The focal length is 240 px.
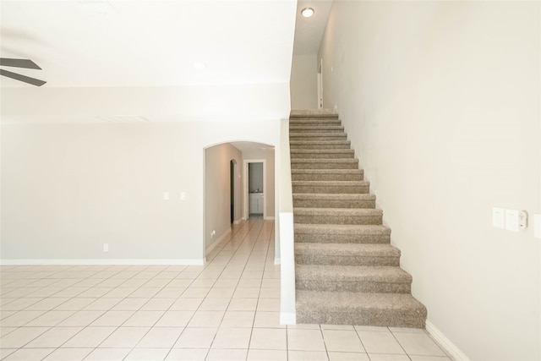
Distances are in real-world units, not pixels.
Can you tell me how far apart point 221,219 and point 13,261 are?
3655mm

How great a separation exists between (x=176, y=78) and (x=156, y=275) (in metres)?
2.84

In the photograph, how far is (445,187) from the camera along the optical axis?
1.88 m

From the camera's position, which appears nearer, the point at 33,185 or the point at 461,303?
the point at 461,303

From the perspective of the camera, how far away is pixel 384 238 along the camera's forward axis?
282 cm

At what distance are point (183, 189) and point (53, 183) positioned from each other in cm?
224

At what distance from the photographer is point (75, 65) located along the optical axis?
9.37 ft

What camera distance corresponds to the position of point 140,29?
2191 mm

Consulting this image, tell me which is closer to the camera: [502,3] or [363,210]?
[502,3]

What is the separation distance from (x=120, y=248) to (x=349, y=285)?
12.3 ft

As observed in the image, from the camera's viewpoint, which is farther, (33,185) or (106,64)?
(33,185)

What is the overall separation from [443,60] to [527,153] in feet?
3.30

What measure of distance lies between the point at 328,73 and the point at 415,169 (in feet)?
16.9

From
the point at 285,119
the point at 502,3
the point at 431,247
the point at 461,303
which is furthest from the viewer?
the point at 285,119

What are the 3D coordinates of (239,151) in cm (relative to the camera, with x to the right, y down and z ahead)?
(-103, -96, 806)

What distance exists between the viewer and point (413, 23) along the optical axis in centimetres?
232

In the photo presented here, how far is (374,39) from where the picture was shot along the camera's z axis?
3.34 metres

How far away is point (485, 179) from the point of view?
59.7 inches

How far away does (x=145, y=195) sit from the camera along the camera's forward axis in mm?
4121

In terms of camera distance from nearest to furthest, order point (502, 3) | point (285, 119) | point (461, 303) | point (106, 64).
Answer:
point (502, 3) → point (461, 303) → point (106, 64) → point (285, 119)

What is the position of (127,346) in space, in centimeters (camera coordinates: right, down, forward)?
(-120, 139, 203)

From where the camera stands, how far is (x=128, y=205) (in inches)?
162

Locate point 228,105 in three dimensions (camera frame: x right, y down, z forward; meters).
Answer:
(-0.60, -1.07, 3.46)
